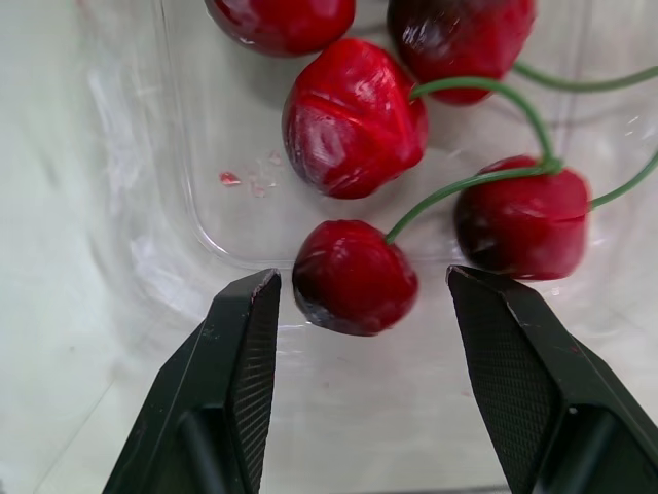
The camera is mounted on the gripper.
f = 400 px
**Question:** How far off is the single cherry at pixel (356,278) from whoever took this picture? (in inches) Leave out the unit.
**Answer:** 3.6

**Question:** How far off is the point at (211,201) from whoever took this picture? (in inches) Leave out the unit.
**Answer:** 4.2

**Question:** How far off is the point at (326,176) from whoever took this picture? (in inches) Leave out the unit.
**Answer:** 3.4

